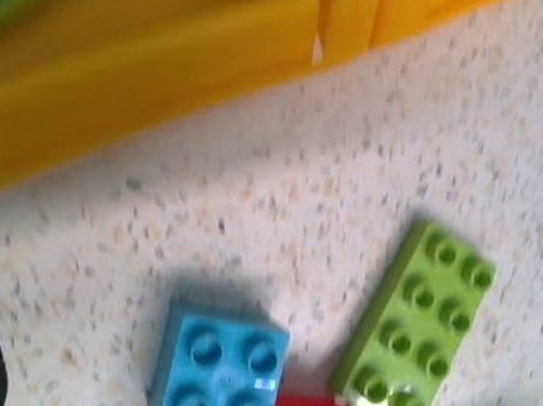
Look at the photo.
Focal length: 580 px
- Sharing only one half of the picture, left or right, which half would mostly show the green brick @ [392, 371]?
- Right.
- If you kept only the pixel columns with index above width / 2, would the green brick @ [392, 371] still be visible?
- Yes.
